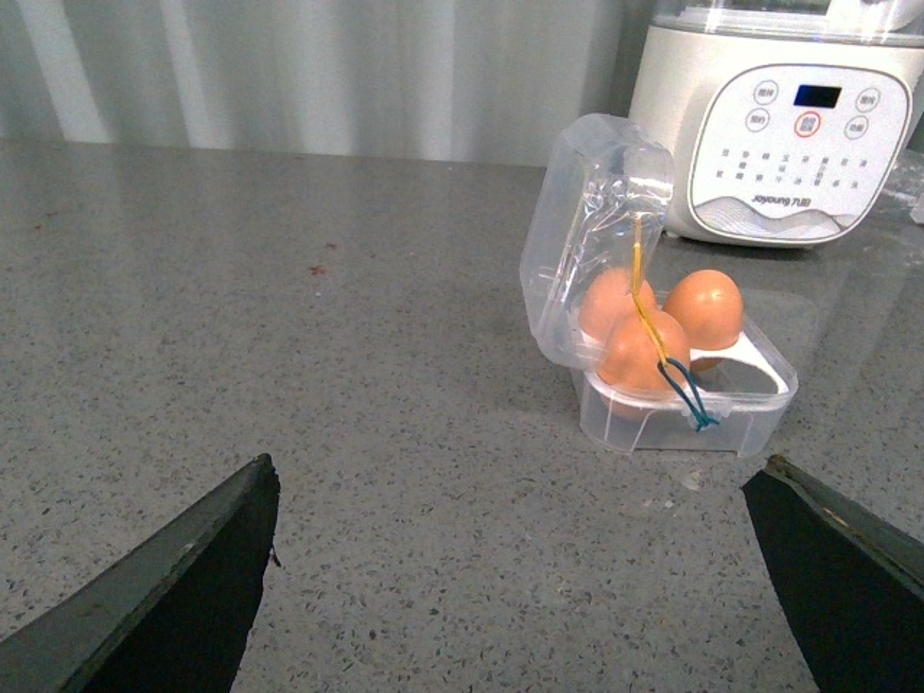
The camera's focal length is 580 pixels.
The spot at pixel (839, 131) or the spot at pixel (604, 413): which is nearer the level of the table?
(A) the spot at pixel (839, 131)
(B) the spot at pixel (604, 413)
B
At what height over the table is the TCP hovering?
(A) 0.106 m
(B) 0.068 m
A
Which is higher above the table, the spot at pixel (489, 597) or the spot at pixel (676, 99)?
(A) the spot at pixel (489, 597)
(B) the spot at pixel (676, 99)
B
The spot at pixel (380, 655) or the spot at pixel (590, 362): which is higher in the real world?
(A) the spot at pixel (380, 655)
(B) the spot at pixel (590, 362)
B
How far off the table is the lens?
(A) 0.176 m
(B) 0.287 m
A
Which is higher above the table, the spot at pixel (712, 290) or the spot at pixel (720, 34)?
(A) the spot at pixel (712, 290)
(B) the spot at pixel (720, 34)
B
